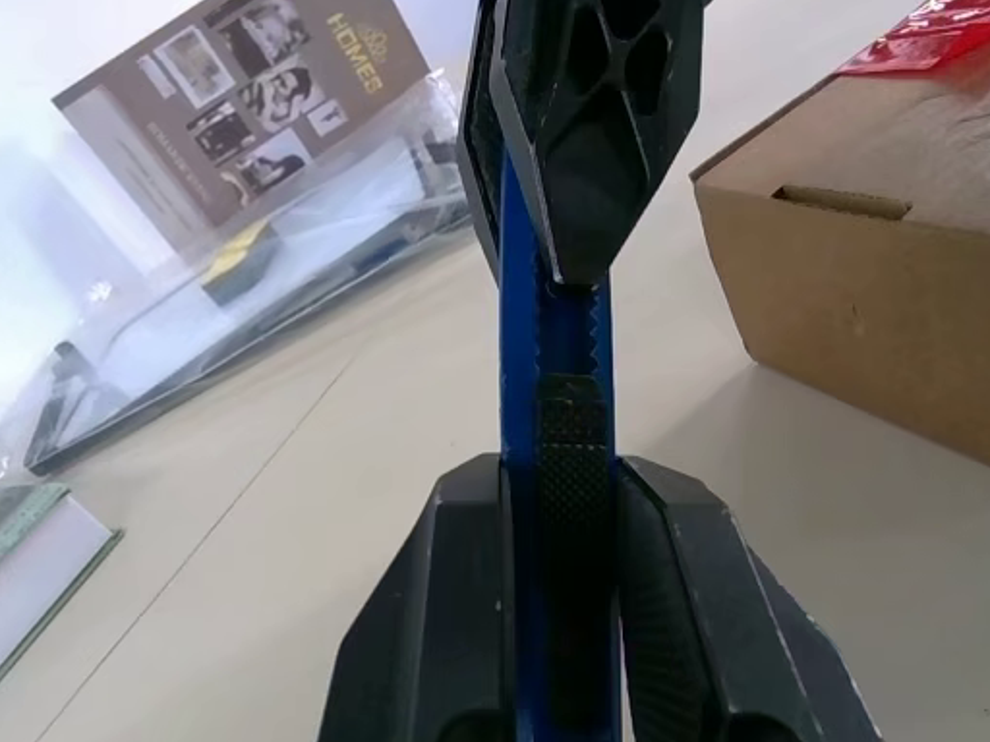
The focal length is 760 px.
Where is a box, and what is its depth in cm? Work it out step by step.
Position in the image: (256, 82)
Endpoints: (120, 181), (392, 4)
Span in the image = √((392 − 120)² + (181 − 4)²) = 325 px
Physical span ≈ 26.4 cm
Depth = focal length × physical span / span in the image = 760 × 26.4 / 325 = 61.7 cm
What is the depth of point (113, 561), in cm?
32.9
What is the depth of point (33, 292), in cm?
62.6
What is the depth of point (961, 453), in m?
0.156
